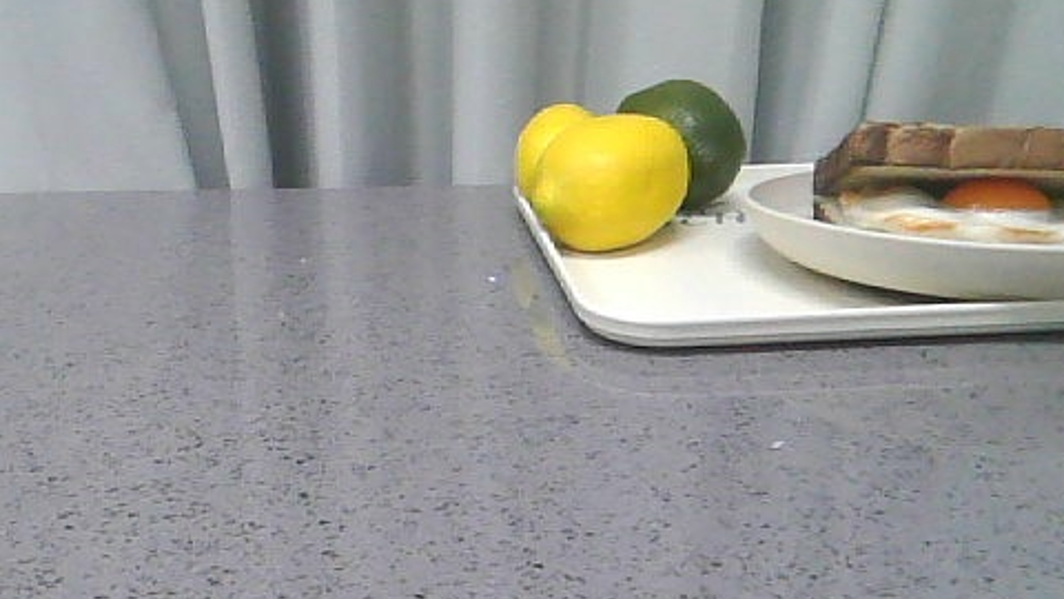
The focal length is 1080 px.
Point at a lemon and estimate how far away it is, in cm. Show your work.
Position in the image: (612, 174)
Edge pixels: (535, 181), (688, 181)
Size in the image = 688 - 535 = 153 px
Actual size ~ 7.5 cm
Distance = focal length * actual size / size in the image = 1080 * 7.5 / 153 = 52.9 cm
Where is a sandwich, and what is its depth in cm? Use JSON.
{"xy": [914, 178], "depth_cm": 47.1}
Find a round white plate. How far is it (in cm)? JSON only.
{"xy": [903, 262], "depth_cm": 42.3}
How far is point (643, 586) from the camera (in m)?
0.265
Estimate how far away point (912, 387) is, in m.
0.378
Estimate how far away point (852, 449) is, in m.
0.331
